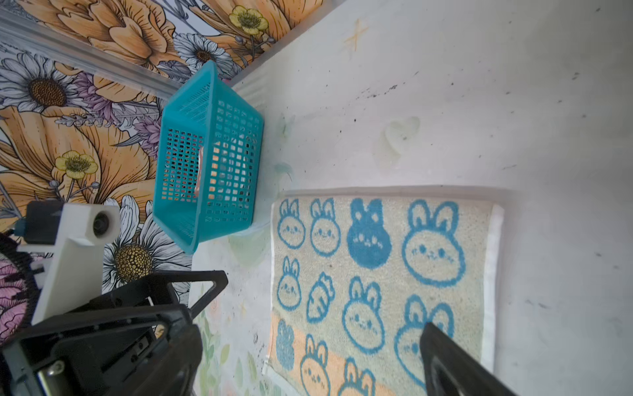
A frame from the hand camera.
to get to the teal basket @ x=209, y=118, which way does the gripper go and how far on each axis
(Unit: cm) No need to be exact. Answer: Left by 13cm, up by 6cm and forward by 25cm.
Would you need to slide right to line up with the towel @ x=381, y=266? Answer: Yes.
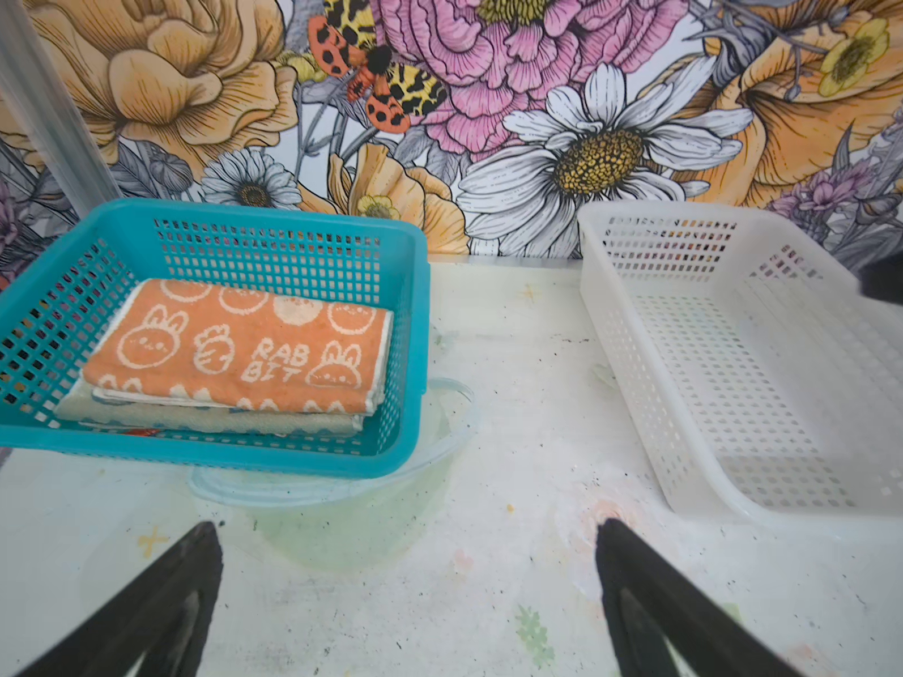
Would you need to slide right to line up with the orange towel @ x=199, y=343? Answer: No.
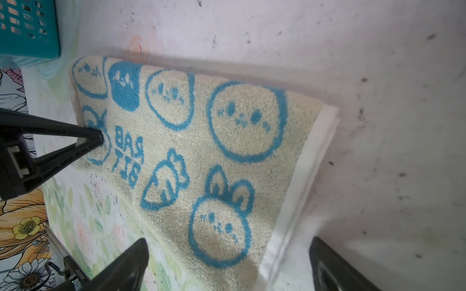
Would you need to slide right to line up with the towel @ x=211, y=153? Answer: No.
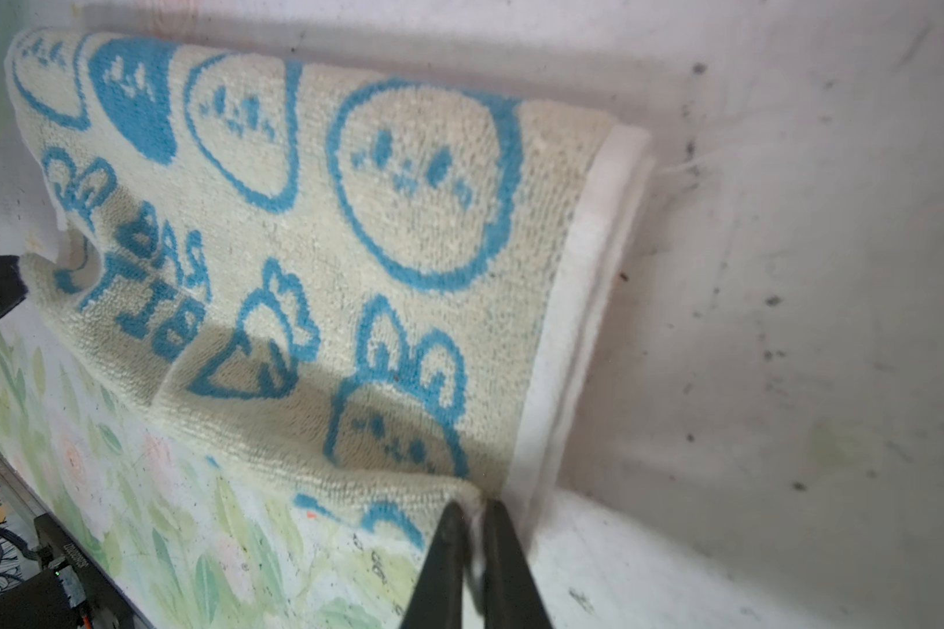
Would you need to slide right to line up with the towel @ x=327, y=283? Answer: No.
